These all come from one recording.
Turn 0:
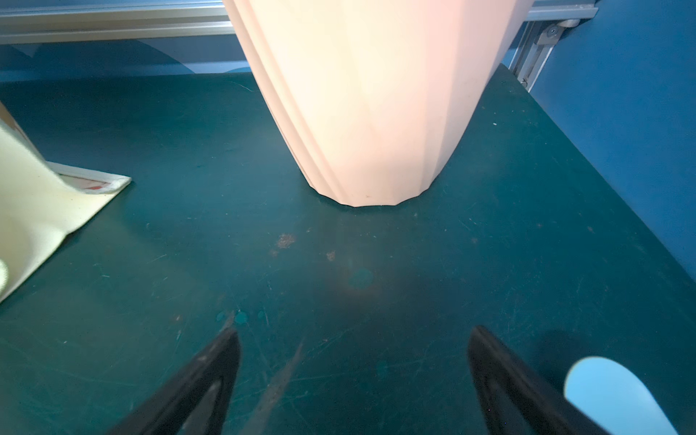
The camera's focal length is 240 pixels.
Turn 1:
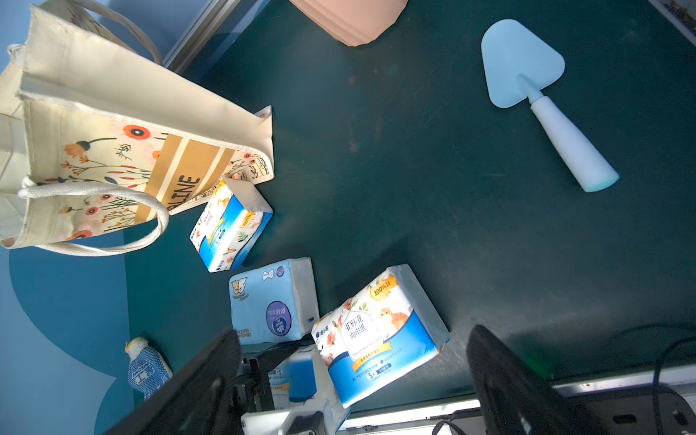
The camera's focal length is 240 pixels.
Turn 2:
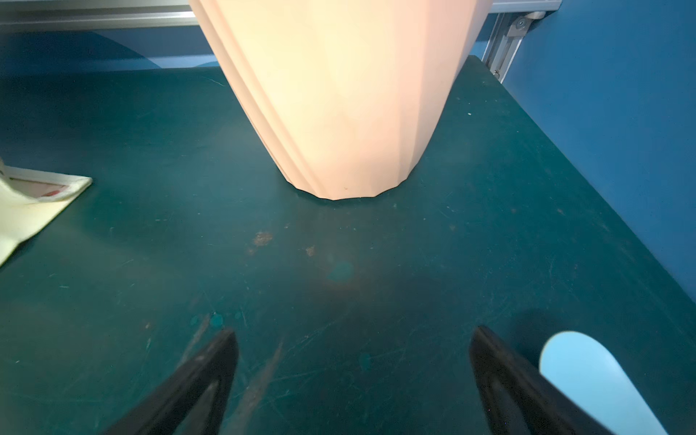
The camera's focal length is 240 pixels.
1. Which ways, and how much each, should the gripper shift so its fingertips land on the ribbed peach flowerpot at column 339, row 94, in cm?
1 centimetre left / 8 centimetres up / 8 centimetres forward
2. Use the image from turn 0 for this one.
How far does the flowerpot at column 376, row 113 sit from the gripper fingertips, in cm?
11 centimetres
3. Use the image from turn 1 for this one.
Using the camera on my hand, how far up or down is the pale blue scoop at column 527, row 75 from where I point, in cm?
9 centimetres up
